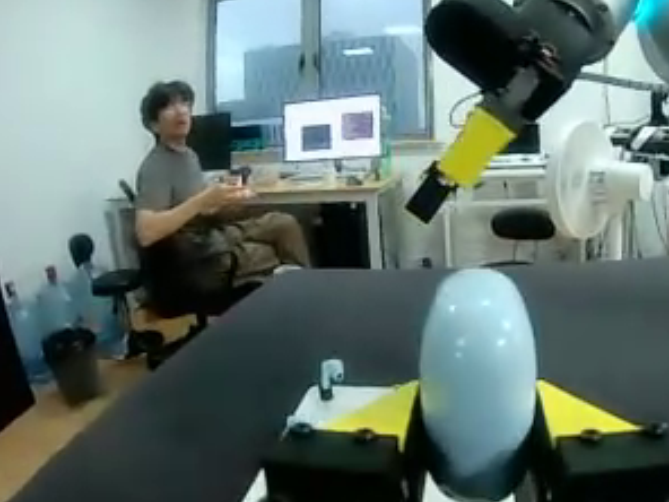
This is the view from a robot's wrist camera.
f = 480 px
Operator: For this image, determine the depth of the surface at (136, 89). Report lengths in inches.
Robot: ~109.1 inches
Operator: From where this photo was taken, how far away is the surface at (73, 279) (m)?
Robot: ~2.152 meters
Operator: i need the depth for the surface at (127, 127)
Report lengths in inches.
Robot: ~107.7 inches
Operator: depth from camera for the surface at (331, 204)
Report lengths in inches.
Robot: ~93.7 inches
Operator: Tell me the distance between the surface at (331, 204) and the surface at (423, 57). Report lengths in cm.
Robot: ~120.6 centimeters
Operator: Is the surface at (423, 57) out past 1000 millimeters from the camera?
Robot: yep
